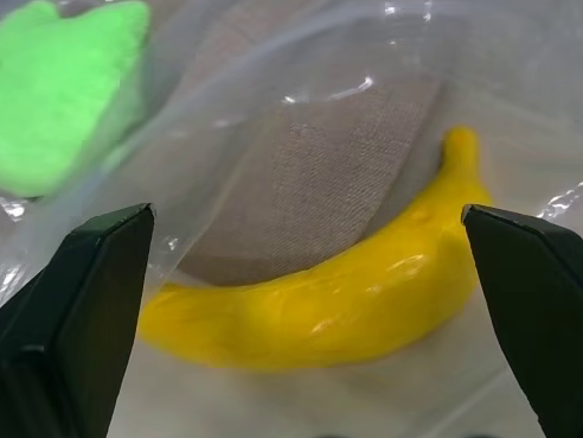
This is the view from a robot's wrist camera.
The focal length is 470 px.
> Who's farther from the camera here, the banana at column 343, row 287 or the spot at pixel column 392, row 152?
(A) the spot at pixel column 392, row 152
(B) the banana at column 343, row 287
(A) the spot at pixel column 392, row 152
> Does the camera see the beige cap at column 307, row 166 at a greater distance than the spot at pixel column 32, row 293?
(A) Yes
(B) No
(A) Yes
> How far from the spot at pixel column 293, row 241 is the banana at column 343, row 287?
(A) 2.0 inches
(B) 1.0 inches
(B) 1.0 inches
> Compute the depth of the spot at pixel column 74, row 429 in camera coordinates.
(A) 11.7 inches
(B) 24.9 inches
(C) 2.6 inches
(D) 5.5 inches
(C) 2.6 inches
